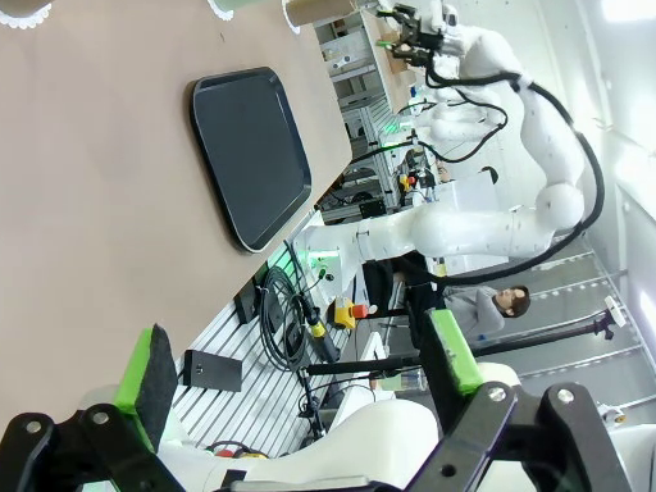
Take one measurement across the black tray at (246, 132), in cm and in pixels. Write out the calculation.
Physical span ≈ 26.4 cm
Edges: (227, 74), (279, 229)
Apparent span = sqrt((279 - 227)^2 + (229 - 74)^2) = 163 px
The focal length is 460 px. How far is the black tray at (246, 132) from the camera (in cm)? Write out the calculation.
Depth = focal length * physical span / apparent span = 460 * 26.4 / 163 = 74.5 cm
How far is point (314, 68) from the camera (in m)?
1.15
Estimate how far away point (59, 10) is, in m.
0.42
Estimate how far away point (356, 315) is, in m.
1.26
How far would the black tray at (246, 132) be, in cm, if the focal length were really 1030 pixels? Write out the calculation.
Depth = focal length * physical span / apparent span = 1030 * 26.4 / 163 = 166.8 cm
